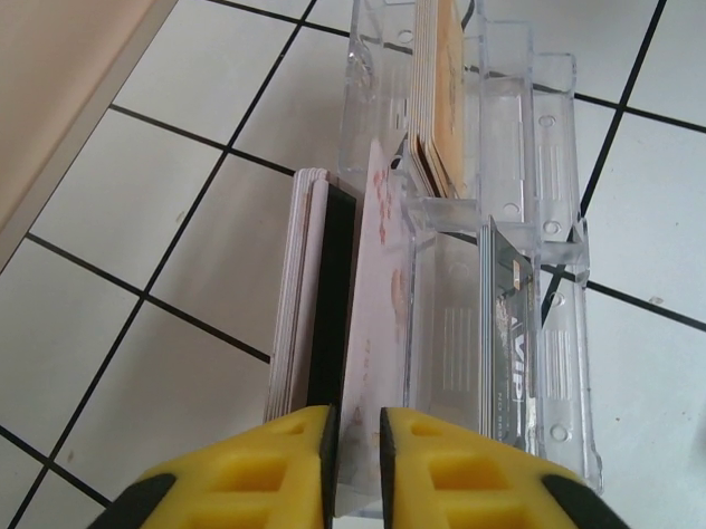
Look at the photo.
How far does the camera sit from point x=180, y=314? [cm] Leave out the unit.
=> 24.4
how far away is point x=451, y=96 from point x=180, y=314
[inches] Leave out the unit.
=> 7.0
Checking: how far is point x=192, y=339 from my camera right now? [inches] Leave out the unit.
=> 9.4
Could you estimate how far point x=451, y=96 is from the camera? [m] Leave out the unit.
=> 0.168
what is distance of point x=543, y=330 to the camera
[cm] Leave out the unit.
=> 20.9
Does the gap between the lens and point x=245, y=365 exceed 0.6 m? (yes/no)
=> no
